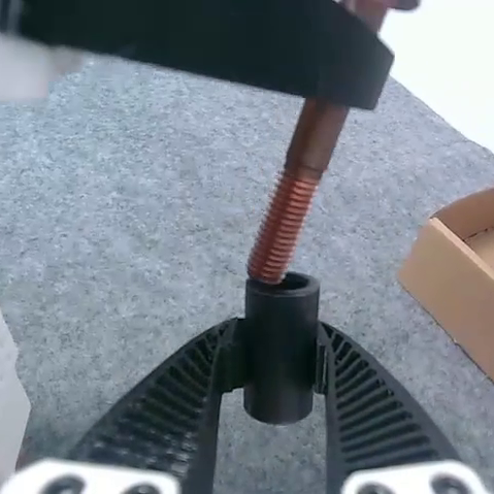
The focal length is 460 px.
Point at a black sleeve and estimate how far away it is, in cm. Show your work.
Pixel: (282, 344)
Opposite edges: (243, 346), (316, 349)
Span in the image = √((316 − 243)² + (349 − 346)²) = 73 px
Actual span ≈ 2.0 cm
Distance from the camera = focal length × actual span ÷ span in the image = 460 × 2.0 ÷ 73 = 12.6 cm
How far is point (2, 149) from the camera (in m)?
0.367
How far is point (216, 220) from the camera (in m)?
0.366
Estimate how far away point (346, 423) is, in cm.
9.2
